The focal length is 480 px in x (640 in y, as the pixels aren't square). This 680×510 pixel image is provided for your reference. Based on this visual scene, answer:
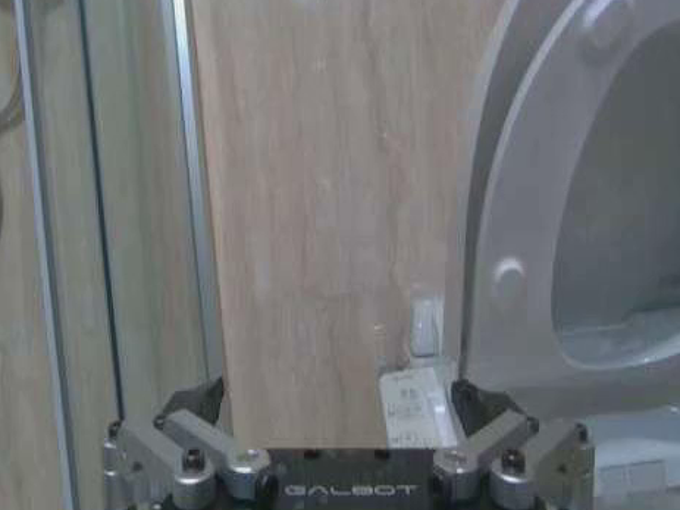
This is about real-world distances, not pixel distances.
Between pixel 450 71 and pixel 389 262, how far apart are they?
317mm

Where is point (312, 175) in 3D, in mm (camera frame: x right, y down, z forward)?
(-61, -123, 978)

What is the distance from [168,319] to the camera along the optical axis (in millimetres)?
811

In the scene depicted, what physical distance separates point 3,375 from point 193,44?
65.4 cm

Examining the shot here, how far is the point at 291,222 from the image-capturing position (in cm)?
97.7

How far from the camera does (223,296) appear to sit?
0.973 metres

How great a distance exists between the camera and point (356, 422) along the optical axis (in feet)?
3.157

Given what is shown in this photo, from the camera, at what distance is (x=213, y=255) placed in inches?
38.20

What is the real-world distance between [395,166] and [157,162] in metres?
0.462

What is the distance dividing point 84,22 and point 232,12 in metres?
0.438

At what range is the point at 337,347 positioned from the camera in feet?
3.180

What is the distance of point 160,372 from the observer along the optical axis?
2.477 feet

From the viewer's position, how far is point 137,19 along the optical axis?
0.757m

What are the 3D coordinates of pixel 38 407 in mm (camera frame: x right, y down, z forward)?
(-638, 242, 976)

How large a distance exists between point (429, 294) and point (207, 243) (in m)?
0.454

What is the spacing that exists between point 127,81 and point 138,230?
6.62 inches

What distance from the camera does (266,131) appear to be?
0.978m

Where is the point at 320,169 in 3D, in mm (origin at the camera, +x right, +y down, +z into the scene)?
(-43, -132, 979)
